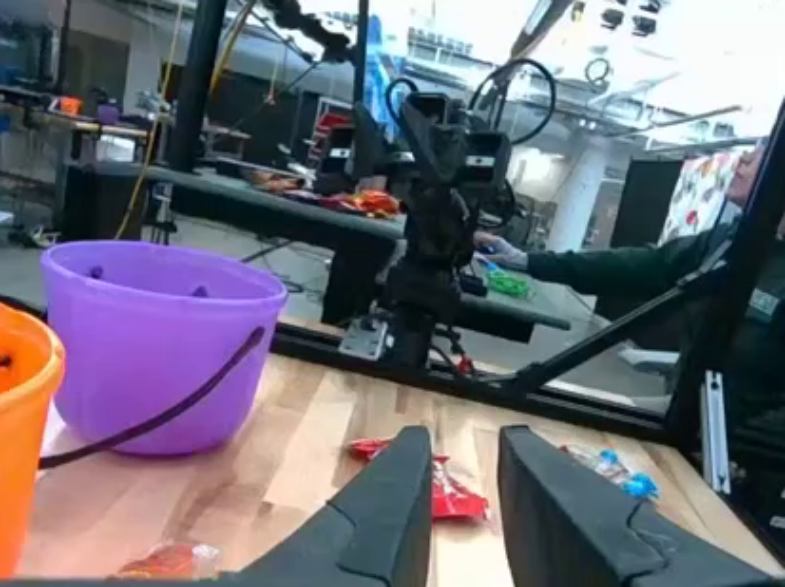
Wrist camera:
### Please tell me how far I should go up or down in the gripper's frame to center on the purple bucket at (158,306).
59 millimetres down

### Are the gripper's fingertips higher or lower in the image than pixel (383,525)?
higher

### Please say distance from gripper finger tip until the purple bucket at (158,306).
approx. 345 millimetres

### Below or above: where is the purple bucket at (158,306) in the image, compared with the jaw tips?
above

